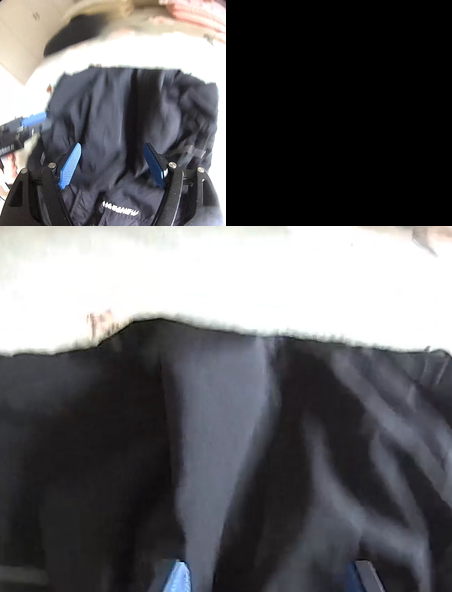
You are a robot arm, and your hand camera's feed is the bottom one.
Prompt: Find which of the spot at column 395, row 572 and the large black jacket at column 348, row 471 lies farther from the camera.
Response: the large black jacket at column 348, row 471

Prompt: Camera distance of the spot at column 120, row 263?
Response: 0.427 m

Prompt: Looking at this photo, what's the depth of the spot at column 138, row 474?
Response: 0.196 m

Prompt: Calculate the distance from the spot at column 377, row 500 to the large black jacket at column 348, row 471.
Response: 0.021 m

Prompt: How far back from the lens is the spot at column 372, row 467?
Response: 0.200 m

